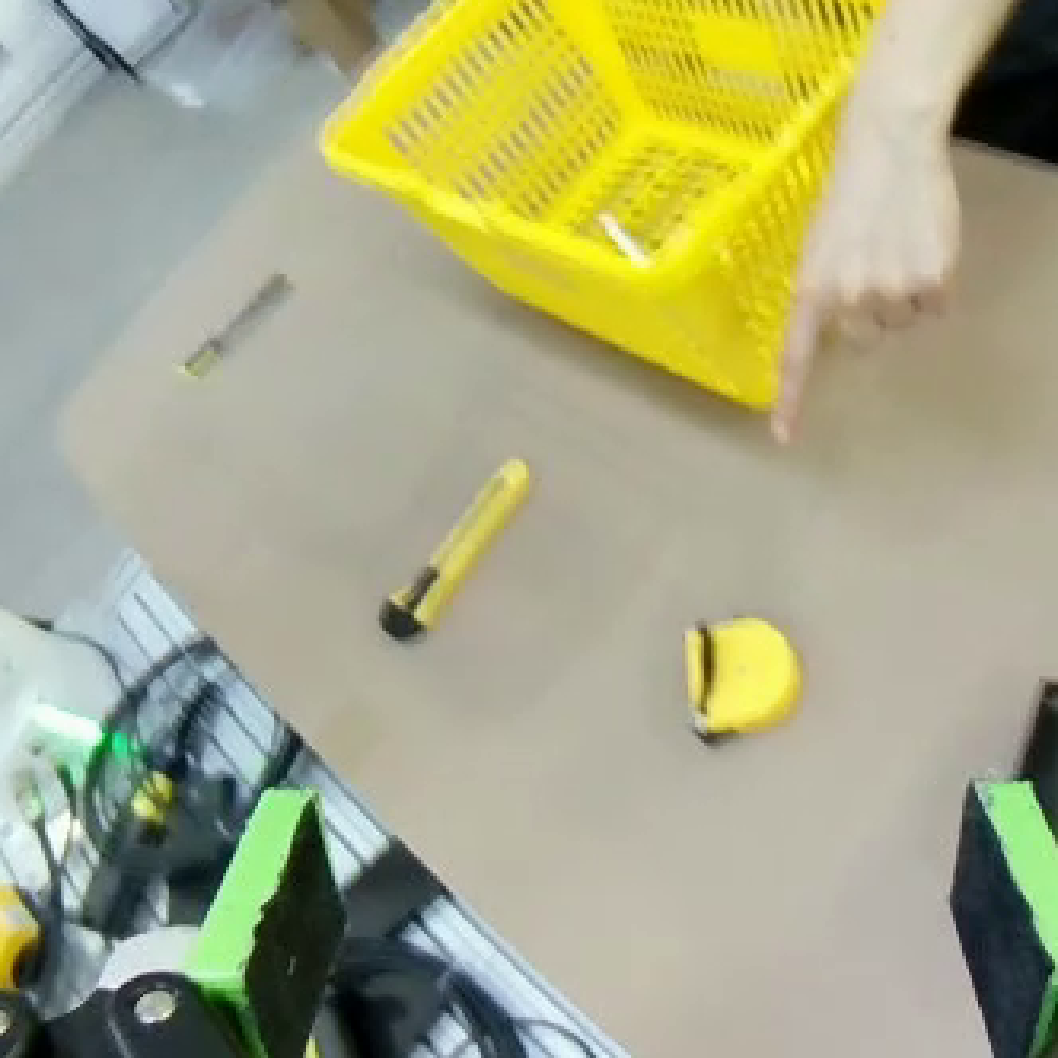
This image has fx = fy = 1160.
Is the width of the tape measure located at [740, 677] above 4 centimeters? Yes.
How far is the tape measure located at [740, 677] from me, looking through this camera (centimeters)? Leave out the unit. 60.7
